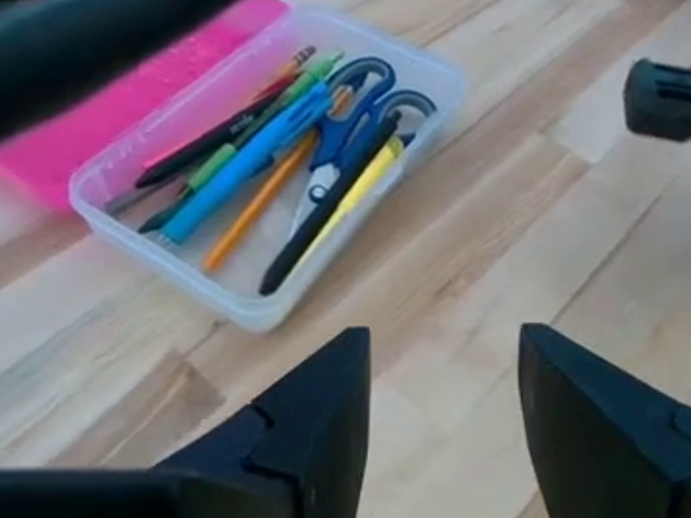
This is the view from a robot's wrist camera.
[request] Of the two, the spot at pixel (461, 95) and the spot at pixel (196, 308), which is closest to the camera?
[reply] The spot at pixel (196, 308).
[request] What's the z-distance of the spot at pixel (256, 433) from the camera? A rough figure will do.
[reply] About 7 cm.
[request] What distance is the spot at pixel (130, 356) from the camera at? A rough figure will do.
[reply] About 31 cm.
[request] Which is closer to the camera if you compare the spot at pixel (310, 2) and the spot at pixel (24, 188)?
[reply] The spot at pixel (24, 188).
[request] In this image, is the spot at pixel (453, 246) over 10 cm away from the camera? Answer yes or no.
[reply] Yes.
